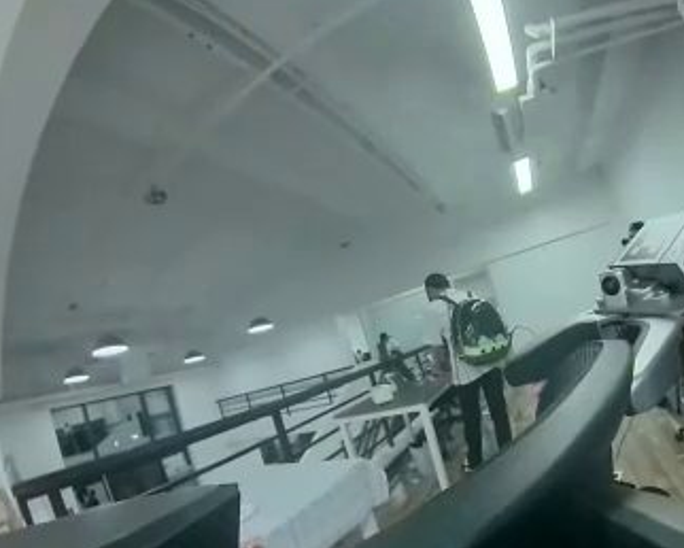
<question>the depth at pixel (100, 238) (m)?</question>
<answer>Approx. 3.83m.</answer>
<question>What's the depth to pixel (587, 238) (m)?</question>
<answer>Approx. 4.36m.</answer>
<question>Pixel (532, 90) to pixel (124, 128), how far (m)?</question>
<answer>Approx. 3.33m.</answer>
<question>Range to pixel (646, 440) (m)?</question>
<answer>Approx. 1.39m.</answer>
